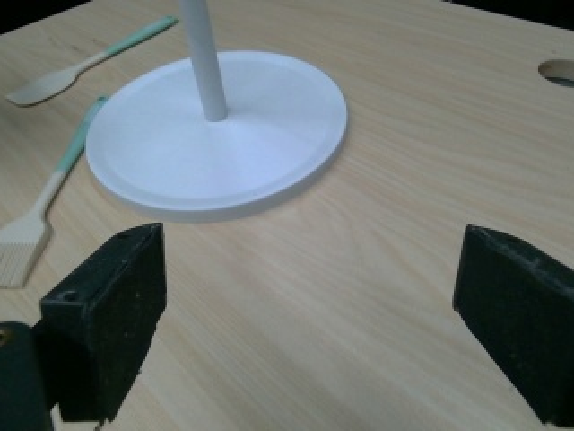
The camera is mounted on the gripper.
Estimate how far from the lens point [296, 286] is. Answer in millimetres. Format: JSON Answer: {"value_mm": 222}
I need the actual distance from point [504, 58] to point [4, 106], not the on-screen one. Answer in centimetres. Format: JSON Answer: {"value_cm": 48}
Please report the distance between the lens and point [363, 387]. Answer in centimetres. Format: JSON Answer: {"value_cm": 18}
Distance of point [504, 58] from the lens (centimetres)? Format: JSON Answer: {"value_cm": 37}
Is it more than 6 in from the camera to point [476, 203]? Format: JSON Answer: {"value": true}
